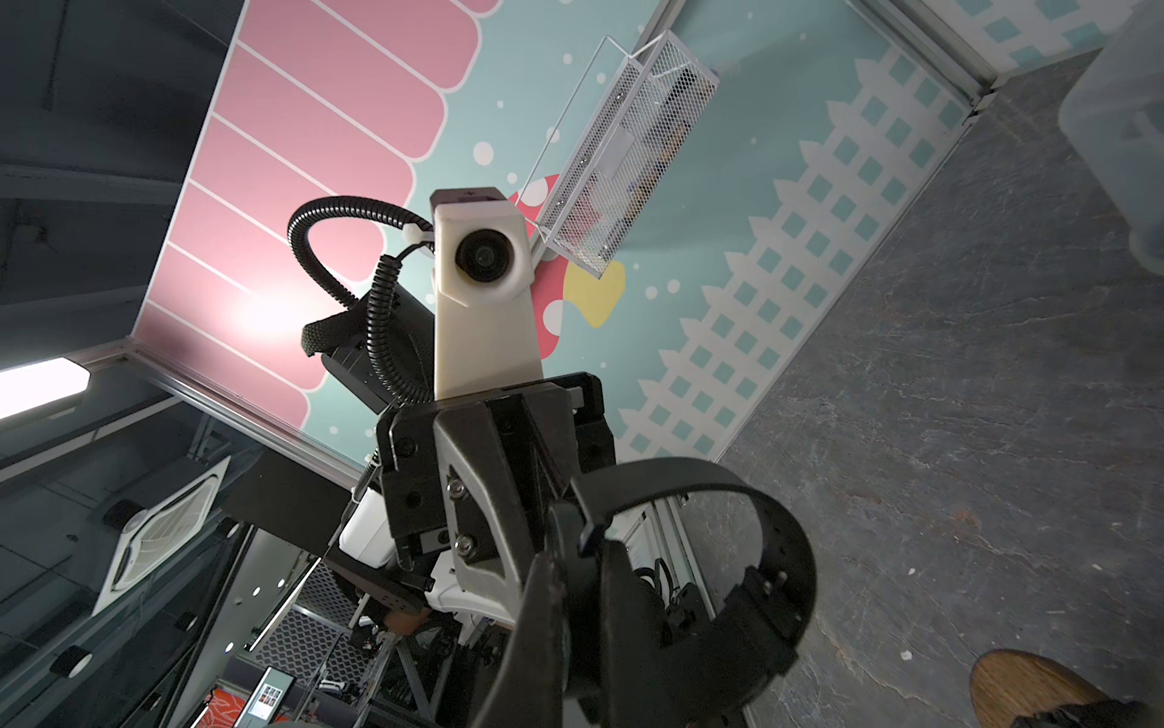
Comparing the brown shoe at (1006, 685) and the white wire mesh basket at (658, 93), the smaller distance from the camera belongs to the brown shoe.
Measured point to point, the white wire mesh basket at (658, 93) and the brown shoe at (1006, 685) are 53 cm apart.
